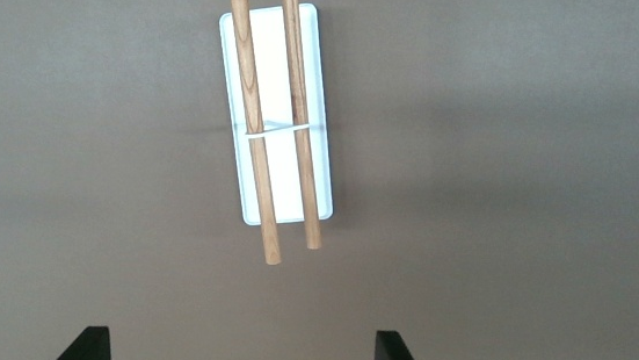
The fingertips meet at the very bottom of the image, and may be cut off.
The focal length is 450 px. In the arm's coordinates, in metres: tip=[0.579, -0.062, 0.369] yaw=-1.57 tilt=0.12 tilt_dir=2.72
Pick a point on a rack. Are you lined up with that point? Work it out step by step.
Rack: pixel (277, 117)
Going straight down, the gripper lands at: (273, 201)
Gap right in the picture ≈ 0.001 m
Gap up in the picture ≈ 0.069 m
Picture right, in the arm's axes = (cos(yaw), sin(yaw)) = (cos(-1.57), sin(-1.57)) = (0.001, -1.000)
Picture up, in the arm's axes = (-sin(yaw), cos(yaw)) = (1.000, 0.001)
Move = gap right * picture right + gap up * picture up = 0.001 * (0.001, -1.000) + 0.069 * (1.000, 0.001) = (0.069, -0.001) m
New position = tip + move = (0.579, -0.062) + (0.069, -0.001) = (0.648, -0.063) m
Length of the move = sqrt(0.069^2 + (-0.001)^2) = 0.069 m
Lined up (within 0.02 m)? 0.069 >= 0.02, so no
